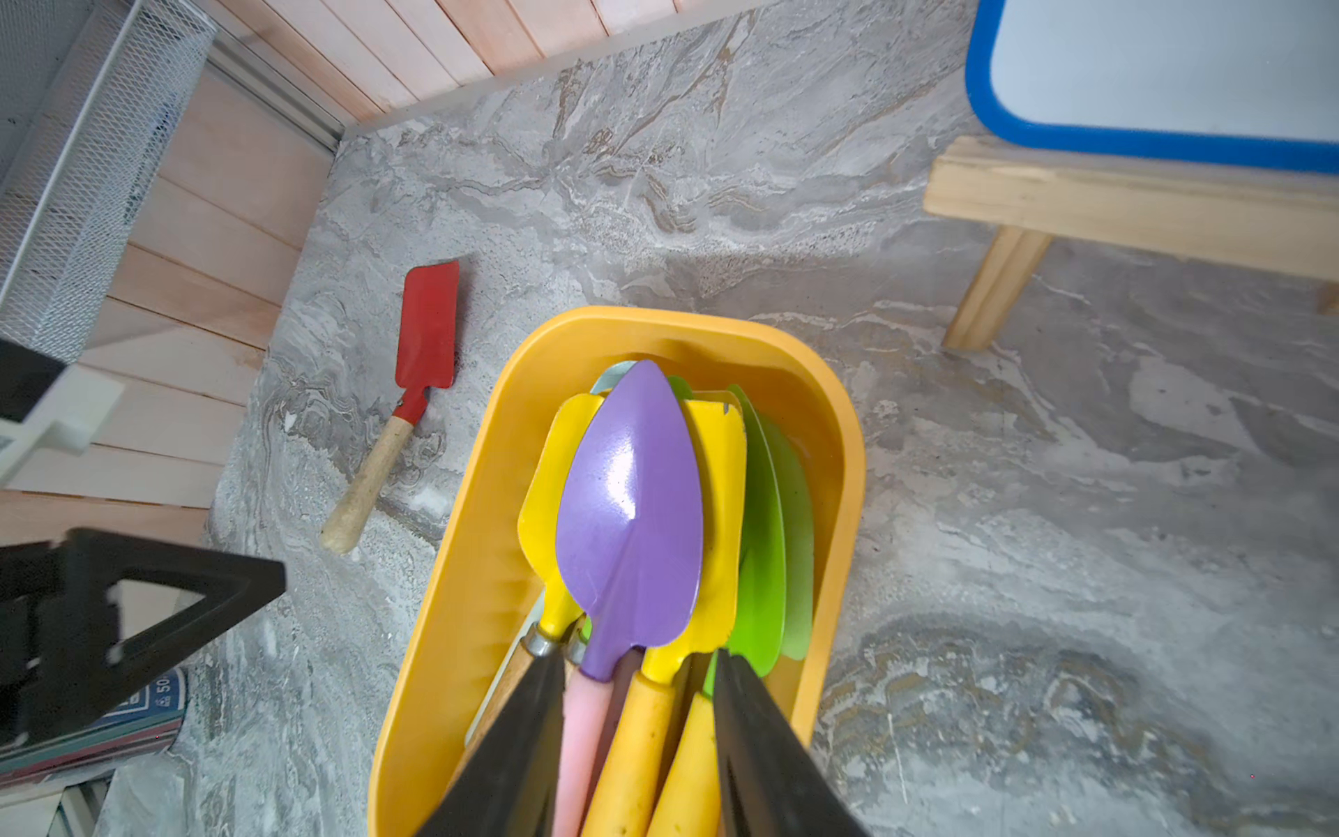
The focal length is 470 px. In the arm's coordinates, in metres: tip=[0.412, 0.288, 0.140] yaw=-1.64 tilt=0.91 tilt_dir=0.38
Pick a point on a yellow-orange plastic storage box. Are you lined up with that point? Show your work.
Yellow-orange plastic storage box: pixel (485, 585)
Spot straight below the gripper: (756, 642)
Error right in the image ≈ -0.136 m
Error up in the image ≈ 0.016 m
Image right, in the arm's axes = (cos(yaw), sin(yaw)) = (cos(-1.64), sin(-1.64)) = (-0.069, -0.998)
Image up, in the arm's axes = (-sin(yaw), cos(yaw)) = (0.998, -0.069)
Move = error right × image right + error up × image up = -0.136 × (-0.069, -0.998) + 0.016 × (0.998, -0.069) = (0.025, 0.135) m
New position = tip + move = (0.412, 0.288) + (0.025, 0.135) = (0.437, 0.423) m
Distance to move = √(0.025² + 0.135²) = 0.137 m
Lined up (within 0.02 m)? 0.137 ≥ 0.02, so no
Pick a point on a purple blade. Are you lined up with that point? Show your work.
Purple blade: pixel (630, 510)
Spot straight below the gripper: (756, 642)
Error right in the image ≈ -0.041 m
Error up in the image ≈ 0.042 m
Image right, in the arm's axes = (cos(yaw), sin(yaw)) = (cos(-1.64), sin(-1.64)) = (-0.069, -0.998)
Image up, in the arm's axes = (-sin(yaw), cos(yaw)) = (0.998, -0.069)
Move = error right × image right + error up × image up = -0.041 × (-0.069, -0.998) + 0.042 × (0.998, -0.069) = (0.045, 0.038) m
New position = tip + move = (0.412, 0.288) + (0.045, 0.038) = (0.457, 0.326) m
Distance to move = √(0.045² + 0.038²) = 0.059 m
Lined up (within 0.02 m)? 0.059 ≥ 0.02, so no
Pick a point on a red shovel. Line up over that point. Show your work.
Red shovel: pixel (425, 361)
Spot straight below the gripper: (756, 642)
Error right in the image ≈ -0.248 m
Error up in the image ≈ 0.162 m
Image right, in the arm's axes = (cos(yaw), sin(yaw)) = (cos(-1.64), sin(-1.64)) = (-0.069, -0.998)
Image up, in the arm's axes = (-sin(yaw), cos(yaw)) = (0.998, -0.069)
Move = error right × image right + error up × image up = -0.248 × (-0.069, -0.998) + 0.162 × (0.998, -0.069) = (0.179, 0.236) m
New position = tip + move = (0.412, 0.288) + (0.179, 0.236) = (0.591, 0.524) m
Distance to move = √(0.179² + 0.236²) = 0.296 m
Lined up to begin with (within 0.02 m)? 0.296 ≥ 0.02, so no
